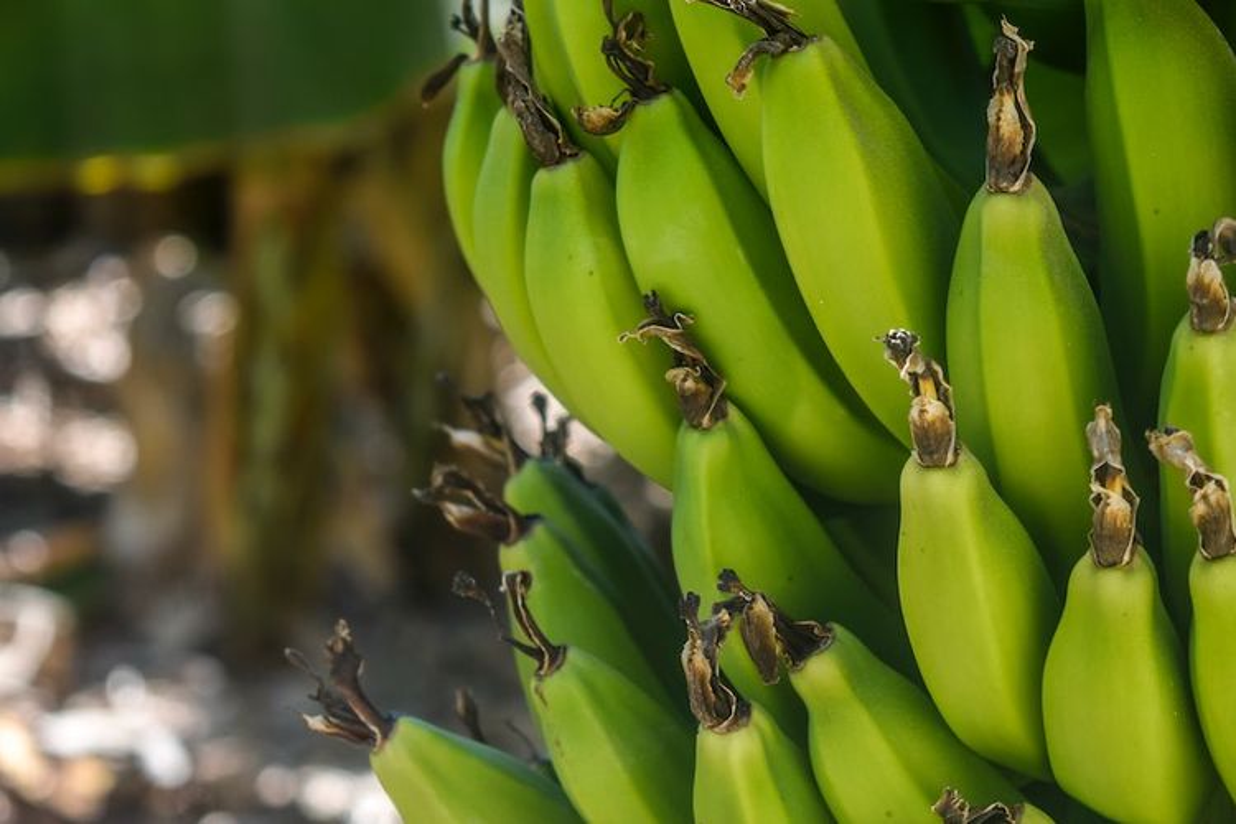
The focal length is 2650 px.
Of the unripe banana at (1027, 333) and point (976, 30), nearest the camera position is the unripe banana at (1027, 333).
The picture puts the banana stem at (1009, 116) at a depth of 58.7 centimetres.
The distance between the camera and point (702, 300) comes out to 64.5 centimetres.
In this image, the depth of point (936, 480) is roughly 58.9 centimetres.
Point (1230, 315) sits 57.5 centimetres from the camera.
